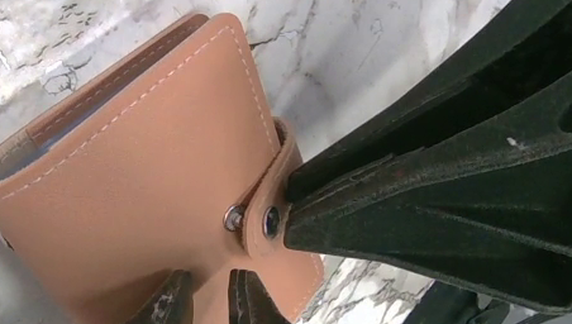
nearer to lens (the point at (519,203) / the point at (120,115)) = The point at (120,115).
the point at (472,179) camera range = 13.7 centimeters.
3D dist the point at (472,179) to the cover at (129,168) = 8.2 centimeters.
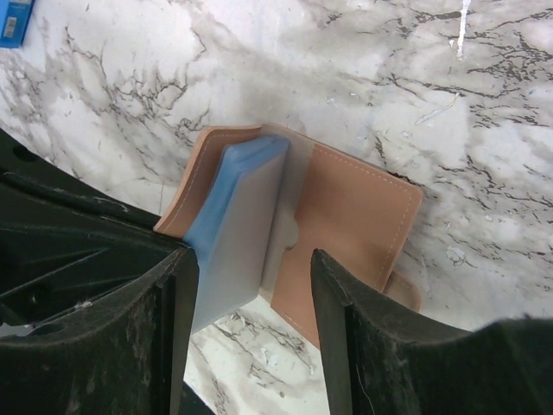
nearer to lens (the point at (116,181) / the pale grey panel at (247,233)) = The pale grey panel at (247,233).
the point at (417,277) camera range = 17.8 centimeters.
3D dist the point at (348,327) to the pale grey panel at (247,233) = 10.8 centimeters.
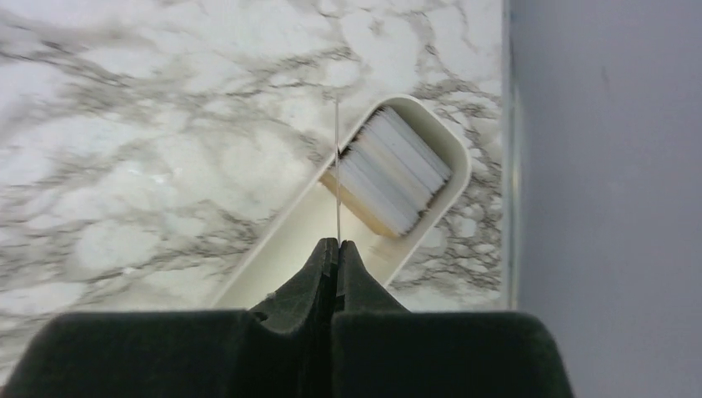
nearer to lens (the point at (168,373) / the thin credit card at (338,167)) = The point at (168,373).
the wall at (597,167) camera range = 32.6 centimeters.
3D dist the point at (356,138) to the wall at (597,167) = 22.2 centimeters.
